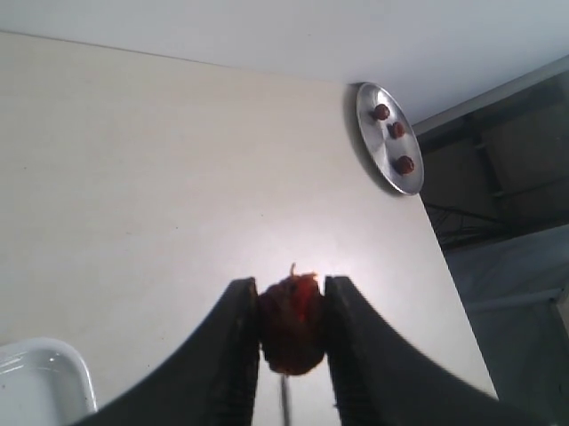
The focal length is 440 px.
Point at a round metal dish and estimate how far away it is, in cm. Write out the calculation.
Location: (384, 148)
Edges: (362, 84), (417, 193)
Size in the image = √((417 − 362)² + (193 − 84)²) = 122 px
Actual size ≈ 20.3 cm
Depth = focal length × actual size / size in the image = 440 × 20.3 / 122 = 73.2 cm
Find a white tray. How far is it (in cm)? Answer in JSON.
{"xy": [46, 388], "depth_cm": 25.7}
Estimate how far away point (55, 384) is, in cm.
26.0
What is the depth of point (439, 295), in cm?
70.3
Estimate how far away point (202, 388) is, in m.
0.069
